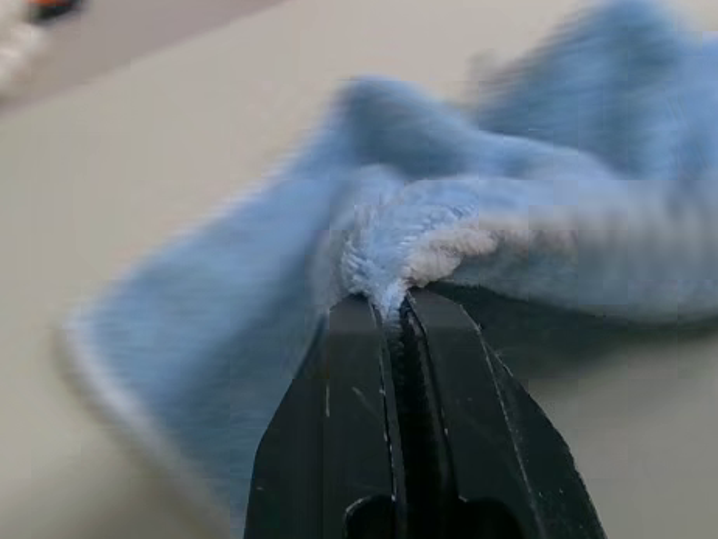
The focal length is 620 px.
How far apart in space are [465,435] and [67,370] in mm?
160

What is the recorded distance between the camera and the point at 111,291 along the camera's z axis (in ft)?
0.696

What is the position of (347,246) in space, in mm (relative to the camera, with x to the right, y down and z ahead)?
(-2, -4, 95)

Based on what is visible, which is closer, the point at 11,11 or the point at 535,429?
the point at 535,429

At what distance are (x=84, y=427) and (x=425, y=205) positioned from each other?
0.125 m

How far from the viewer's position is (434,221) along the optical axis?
0.099 meters

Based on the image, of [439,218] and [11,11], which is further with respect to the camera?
[11,11]

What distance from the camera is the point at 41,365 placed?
18.9cm

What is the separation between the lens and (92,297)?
0.211 m

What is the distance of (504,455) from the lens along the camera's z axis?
63 mm

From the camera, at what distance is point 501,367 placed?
7.4cm

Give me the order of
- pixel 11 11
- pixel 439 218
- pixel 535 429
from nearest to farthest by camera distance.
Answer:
pixel 535 429
pixel 439 218
pixel 11 11

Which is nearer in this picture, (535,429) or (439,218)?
(535,429)

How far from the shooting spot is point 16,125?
33.6 centimetres

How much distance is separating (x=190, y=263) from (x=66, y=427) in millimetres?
70

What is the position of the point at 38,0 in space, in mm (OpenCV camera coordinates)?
(-248, -209, 457)

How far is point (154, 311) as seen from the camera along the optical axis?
20.1cm

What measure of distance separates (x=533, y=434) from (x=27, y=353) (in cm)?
17.9

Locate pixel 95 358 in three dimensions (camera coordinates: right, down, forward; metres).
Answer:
(-0.082, 0.028, 0.189)

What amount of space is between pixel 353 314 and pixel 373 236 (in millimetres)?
17

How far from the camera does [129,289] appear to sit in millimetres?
210

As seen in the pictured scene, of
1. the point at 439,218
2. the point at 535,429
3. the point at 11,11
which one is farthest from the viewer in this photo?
the point at 11,11
